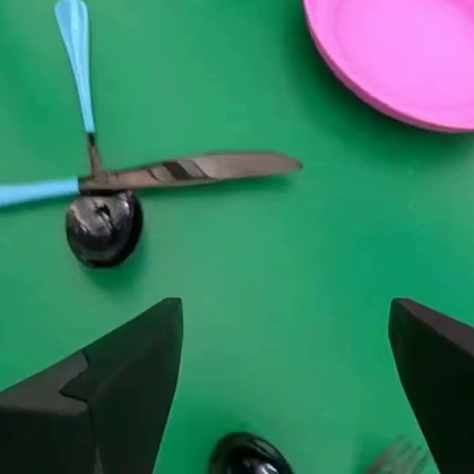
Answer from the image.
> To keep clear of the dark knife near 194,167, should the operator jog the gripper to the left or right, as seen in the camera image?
right
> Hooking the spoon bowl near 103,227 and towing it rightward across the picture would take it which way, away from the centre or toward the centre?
toward the centre
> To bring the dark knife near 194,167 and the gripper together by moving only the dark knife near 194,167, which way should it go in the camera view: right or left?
right
